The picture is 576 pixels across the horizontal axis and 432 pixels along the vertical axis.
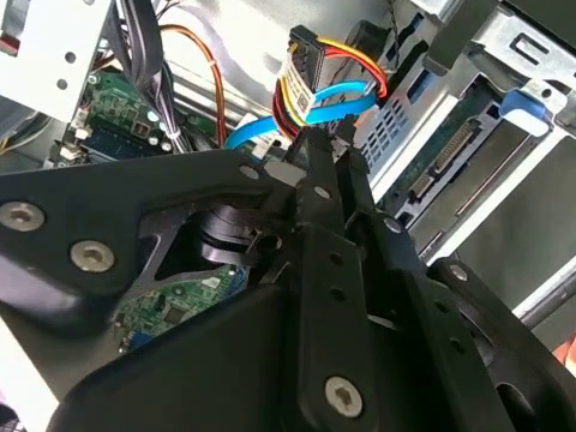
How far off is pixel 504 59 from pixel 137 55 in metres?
0.137

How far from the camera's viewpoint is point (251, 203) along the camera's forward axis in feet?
0.363

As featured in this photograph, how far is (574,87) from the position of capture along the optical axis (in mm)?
144

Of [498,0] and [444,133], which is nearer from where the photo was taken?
[498,0]

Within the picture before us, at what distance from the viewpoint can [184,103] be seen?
0.321m

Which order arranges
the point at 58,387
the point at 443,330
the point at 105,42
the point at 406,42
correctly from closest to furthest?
the point at 58,387 → the point at 443,330 → the point at 406,42 → the point at 105,42

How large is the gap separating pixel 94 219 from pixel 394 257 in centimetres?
6.9

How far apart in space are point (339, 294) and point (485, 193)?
4.97 inches

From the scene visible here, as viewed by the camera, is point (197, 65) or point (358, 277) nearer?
point (358, 277)

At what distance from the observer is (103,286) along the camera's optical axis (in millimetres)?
68

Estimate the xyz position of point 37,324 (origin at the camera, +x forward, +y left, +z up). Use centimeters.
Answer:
(6.7, 3.5, -1.5)

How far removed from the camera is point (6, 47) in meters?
0.146

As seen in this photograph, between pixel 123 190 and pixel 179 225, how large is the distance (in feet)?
0.052

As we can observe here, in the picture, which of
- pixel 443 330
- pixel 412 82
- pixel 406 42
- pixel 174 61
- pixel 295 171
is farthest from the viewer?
pixel 174 61

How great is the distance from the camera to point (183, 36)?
0.294 meters

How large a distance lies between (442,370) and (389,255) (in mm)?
40

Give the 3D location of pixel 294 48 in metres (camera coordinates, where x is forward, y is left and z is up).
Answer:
(0.194, -0.003, 0.069)

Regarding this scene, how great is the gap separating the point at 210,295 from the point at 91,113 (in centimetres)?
18.1

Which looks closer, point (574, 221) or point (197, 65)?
point (574, 221)

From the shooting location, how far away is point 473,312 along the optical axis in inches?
4.31

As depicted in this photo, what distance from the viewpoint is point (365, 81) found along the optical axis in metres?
0.235

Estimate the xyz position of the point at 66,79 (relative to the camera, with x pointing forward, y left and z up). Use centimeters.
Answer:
(15.2, 7.2, 4.4)

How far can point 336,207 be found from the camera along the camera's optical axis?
11.8 centimetres
